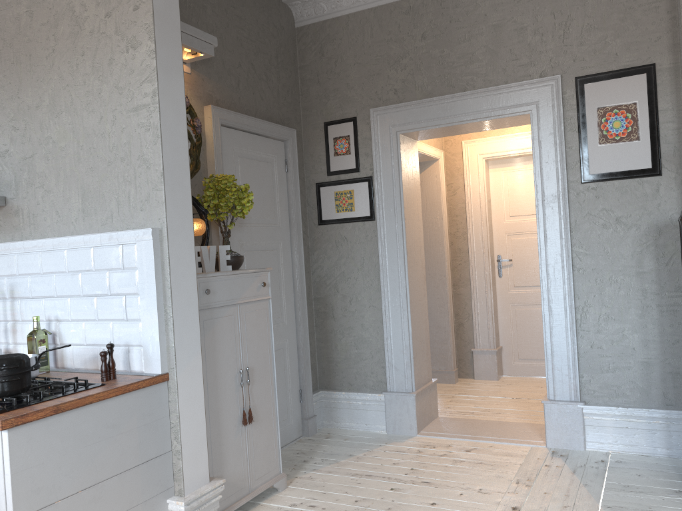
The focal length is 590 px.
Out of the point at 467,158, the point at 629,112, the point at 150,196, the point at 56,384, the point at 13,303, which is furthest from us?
the point at 467,158

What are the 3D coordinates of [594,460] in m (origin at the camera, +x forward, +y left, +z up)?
(3.58, -1.38, -1.24)

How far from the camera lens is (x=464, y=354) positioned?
5.99m

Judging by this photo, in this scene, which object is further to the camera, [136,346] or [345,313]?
[345,313]

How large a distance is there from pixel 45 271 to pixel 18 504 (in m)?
1.28

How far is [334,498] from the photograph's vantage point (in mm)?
3261

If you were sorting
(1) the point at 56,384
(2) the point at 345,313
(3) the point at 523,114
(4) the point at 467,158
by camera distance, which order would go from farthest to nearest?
(4) the point at 467,158 → (2) the point at 345,313 → (3) the point at 523,114 → (1) the point at 56,384

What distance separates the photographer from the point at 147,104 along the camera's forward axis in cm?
269

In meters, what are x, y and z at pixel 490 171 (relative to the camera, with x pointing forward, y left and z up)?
(5.98, -1.26, 0.85)

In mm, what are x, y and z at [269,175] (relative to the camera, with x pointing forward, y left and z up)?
(4176, 687, 568)

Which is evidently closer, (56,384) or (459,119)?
(56,384)

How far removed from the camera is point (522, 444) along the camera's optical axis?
154 inches

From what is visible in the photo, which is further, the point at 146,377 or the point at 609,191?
the point at 609,191

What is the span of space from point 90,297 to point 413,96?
2.55 m

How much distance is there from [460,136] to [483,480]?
3575 mm

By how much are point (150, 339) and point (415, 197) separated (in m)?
2.42

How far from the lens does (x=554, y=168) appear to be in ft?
12.5

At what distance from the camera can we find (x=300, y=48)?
4.62 m

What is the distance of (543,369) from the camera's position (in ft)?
19.1

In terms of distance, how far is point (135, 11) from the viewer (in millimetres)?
2707

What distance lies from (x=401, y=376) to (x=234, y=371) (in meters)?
1.56

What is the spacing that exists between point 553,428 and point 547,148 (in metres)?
1.81

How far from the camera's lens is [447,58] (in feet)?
13.5
